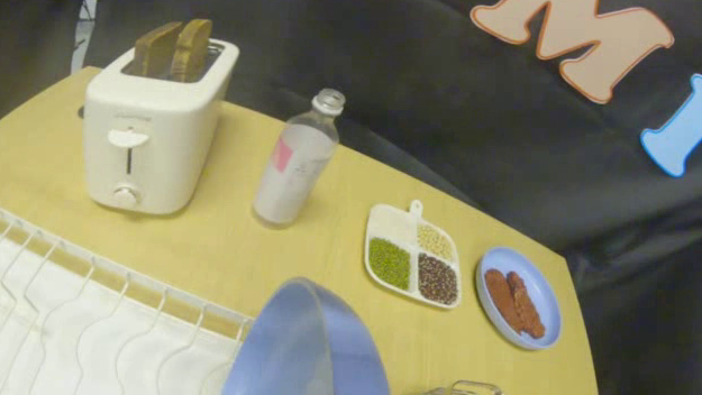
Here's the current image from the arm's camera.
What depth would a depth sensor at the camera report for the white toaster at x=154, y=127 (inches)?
It's roughly 12 in from the lens.
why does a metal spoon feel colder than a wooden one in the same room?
Metal conducts heat away from your hand faster than wood does.
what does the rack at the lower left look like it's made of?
It looks like white-coated metal wire.
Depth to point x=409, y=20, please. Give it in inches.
It's 24 in away.
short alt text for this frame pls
Tabletop with kitchen items against a dark backdrop
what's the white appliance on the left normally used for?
It's used for browning slices of bread.
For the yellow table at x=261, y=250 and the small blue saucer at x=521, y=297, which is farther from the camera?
That's the small blue saucer.
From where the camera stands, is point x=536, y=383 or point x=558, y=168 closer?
The closer one is point x=536, y=383.
